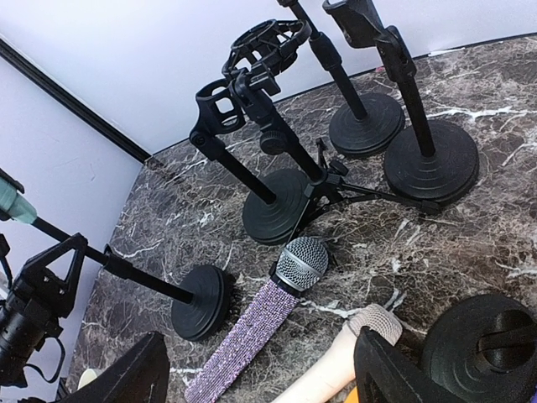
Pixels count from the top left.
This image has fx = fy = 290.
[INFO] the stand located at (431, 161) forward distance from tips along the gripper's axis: 19.3 centimeters
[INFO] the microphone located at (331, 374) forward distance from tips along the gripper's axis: 6.3 centimeters
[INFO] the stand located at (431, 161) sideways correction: 17.7 centimeters to the right
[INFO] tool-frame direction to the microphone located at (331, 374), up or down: down
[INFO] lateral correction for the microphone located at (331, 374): right
